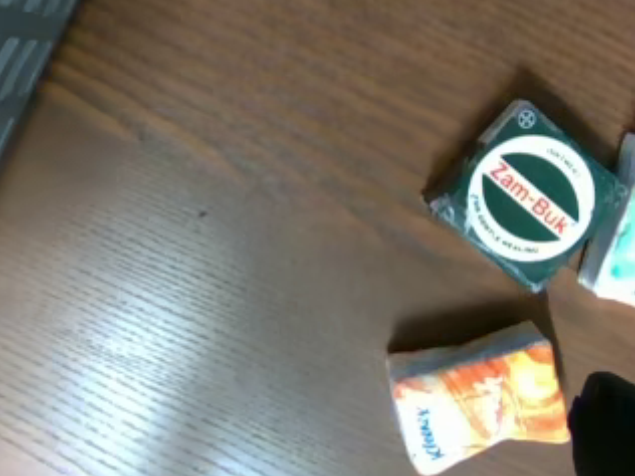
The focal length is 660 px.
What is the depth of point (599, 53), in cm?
30.2
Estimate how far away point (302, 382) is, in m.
0.329
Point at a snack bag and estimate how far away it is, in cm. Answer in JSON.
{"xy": [475, 390], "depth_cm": 28.8}
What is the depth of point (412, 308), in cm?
32.1
